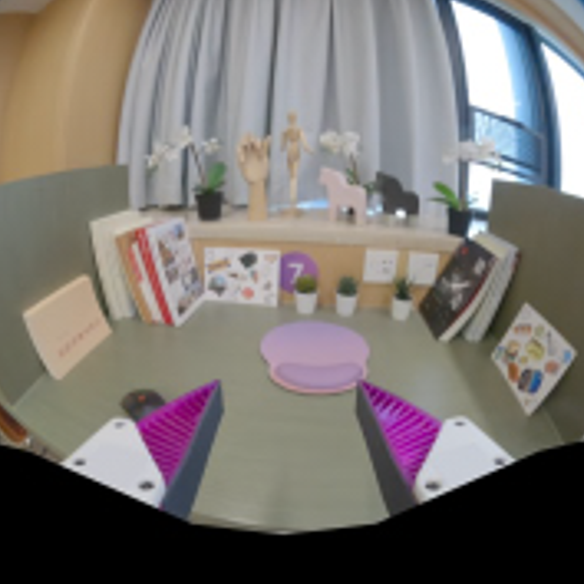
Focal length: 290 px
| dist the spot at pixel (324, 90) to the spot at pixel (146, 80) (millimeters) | 735 |
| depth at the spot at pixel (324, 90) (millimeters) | 895 |
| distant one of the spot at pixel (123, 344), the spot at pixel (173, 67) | spot at pixel (173, 67) |
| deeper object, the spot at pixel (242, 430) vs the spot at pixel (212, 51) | spot at pixel (212, 51) |
